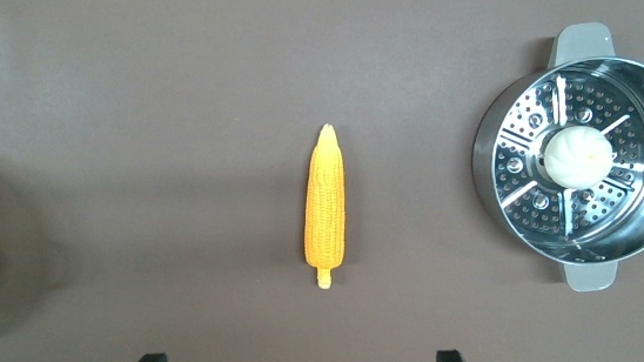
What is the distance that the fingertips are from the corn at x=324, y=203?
0.384 m
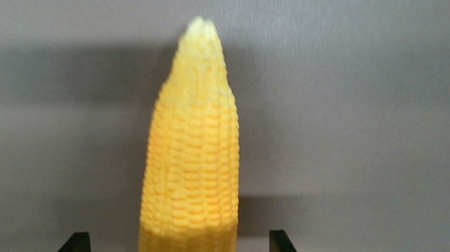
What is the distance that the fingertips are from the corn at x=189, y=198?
0.043 m
